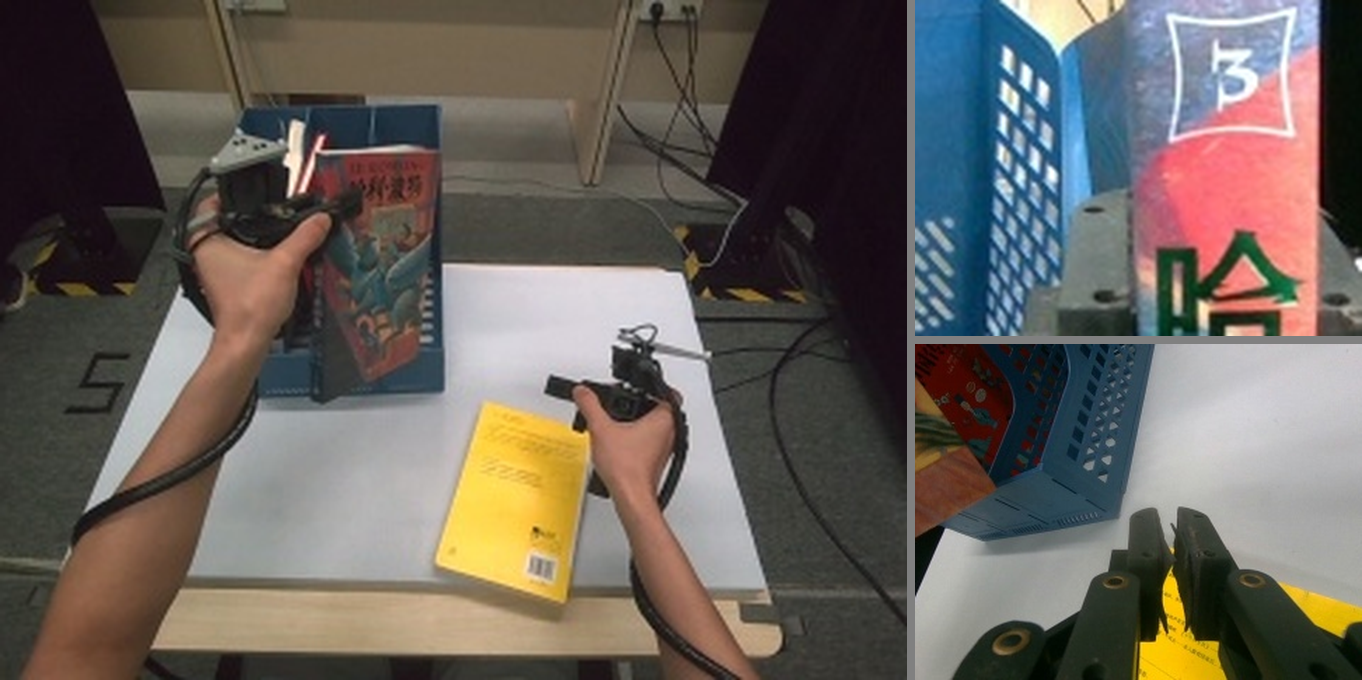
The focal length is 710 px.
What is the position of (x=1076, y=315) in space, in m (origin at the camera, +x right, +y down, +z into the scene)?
(-0.007, 0.017, 0.080)

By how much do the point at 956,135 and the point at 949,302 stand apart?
0.123 metres

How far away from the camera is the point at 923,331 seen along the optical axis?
452 millimetres

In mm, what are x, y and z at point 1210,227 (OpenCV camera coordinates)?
(7, 6, 72)

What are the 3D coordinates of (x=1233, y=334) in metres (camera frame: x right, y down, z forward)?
(0.010, 0.017, 0.073)

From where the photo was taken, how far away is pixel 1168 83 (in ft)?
0.231

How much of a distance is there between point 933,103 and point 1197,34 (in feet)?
1.048

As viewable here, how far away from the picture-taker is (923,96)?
0.364 m

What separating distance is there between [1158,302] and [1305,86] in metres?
0.026

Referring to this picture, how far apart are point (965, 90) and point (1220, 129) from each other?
12.69 inches

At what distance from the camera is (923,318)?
0.445 metres

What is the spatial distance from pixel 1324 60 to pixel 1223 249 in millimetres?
1495

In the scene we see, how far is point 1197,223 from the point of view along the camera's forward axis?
72 mm

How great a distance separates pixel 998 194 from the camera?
0.397m

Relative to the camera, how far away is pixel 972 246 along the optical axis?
434mm

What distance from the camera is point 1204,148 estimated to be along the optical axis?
0.071 metres

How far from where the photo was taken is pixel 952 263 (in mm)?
434
